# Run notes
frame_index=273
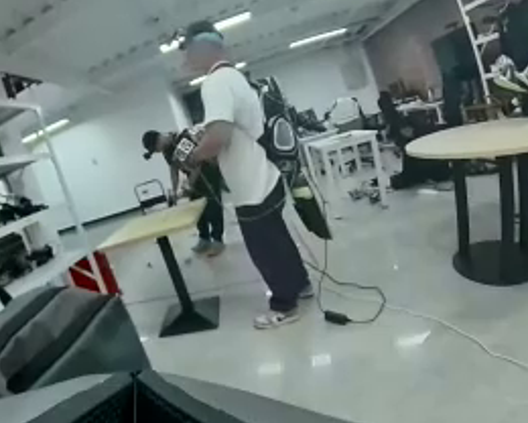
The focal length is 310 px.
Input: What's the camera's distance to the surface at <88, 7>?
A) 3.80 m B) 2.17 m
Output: B)
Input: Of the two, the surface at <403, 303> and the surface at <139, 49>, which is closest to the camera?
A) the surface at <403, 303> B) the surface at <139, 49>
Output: A)
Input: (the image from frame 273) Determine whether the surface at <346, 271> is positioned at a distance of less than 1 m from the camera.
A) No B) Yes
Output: A)
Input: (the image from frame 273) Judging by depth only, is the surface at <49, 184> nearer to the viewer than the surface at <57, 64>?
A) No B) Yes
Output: A)
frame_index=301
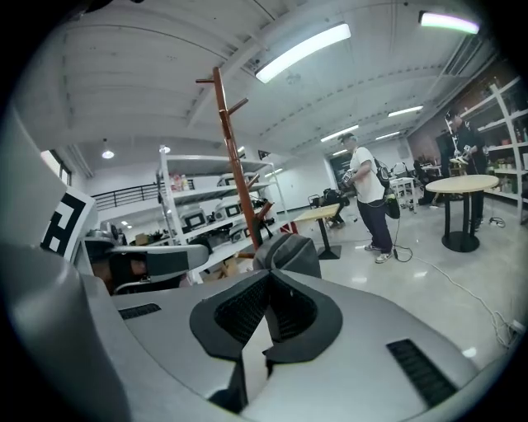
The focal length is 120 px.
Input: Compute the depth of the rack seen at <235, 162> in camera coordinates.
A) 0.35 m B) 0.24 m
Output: A)
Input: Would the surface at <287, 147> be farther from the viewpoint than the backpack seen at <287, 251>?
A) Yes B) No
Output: A)
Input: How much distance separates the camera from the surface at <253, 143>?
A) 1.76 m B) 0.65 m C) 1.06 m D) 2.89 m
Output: D)
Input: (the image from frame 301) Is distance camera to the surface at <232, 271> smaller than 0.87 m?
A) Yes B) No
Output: B)
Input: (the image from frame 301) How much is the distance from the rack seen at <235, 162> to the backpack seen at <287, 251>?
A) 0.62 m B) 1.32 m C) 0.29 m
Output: C)
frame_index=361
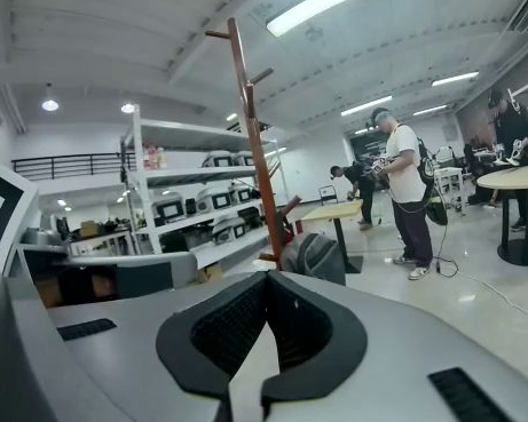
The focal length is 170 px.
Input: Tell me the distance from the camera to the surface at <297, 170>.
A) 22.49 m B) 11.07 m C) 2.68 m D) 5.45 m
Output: D)
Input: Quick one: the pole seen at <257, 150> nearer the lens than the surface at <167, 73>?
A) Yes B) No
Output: A)
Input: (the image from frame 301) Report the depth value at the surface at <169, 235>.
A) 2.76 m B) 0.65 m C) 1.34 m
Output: C)
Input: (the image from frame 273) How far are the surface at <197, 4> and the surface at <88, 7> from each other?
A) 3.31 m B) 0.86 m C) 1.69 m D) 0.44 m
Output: C)
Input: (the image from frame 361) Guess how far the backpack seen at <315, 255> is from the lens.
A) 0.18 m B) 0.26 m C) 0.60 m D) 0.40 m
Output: D)
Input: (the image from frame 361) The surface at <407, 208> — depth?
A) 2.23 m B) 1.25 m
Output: B)
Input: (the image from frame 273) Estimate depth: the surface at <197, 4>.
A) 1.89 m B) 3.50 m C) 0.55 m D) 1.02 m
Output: B)
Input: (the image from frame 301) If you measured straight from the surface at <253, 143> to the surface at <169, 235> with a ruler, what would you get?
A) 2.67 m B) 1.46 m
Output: A)
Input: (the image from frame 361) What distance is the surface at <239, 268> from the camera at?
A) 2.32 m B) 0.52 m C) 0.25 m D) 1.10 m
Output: A)
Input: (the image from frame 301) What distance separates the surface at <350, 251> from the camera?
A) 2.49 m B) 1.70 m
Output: B)
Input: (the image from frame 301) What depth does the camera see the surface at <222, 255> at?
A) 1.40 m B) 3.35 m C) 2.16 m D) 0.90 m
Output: A)
